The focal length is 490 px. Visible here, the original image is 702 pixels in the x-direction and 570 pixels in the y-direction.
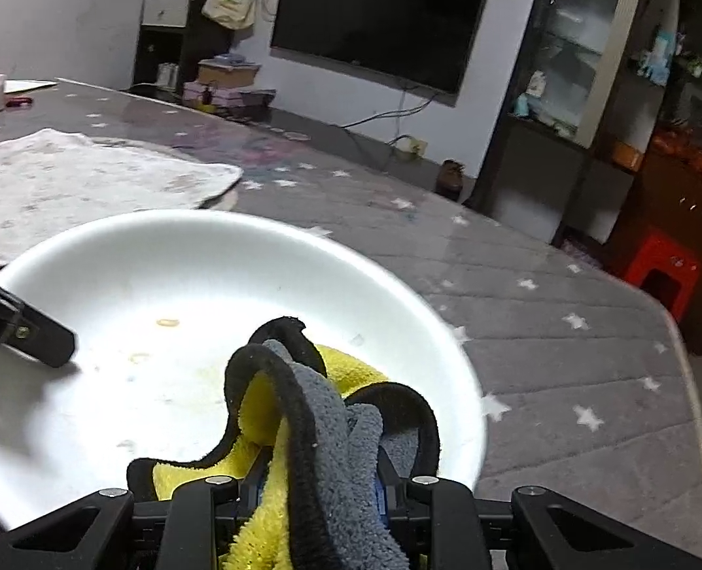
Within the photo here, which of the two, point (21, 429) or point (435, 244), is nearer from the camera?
point (21, 429)

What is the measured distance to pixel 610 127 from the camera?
71.56 inches

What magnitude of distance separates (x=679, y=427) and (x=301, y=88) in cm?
252.6

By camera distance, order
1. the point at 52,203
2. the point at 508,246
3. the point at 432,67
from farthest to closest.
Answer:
1. the point at 432,67
2. the point at 508,246
3. the point at 52,203

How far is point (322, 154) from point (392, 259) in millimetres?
278

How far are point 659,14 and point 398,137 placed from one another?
1427mm

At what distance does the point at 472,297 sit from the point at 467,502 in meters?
0.312

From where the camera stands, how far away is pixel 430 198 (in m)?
0.574

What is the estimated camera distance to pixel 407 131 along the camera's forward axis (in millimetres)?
2336

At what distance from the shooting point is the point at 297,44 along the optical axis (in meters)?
2.365

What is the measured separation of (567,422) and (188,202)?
34.0cm

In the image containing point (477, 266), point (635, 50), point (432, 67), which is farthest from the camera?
point (432, 67)

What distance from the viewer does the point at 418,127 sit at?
230.7 cm

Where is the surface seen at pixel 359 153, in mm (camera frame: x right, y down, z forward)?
(41, -589, 2140)

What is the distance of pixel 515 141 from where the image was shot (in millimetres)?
1979

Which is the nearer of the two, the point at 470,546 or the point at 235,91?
the point at 470,546

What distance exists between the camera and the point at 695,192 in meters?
1.786

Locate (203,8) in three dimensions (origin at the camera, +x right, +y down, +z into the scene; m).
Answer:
(-0.756, -1.510, 2.238)

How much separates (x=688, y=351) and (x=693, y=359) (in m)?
0.073

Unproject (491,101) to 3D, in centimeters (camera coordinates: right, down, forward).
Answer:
(65.5, -86.7, 211.5)

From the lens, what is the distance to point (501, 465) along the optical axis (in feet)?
0.749

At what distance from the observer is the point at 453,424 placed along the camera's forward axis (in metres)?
0.177
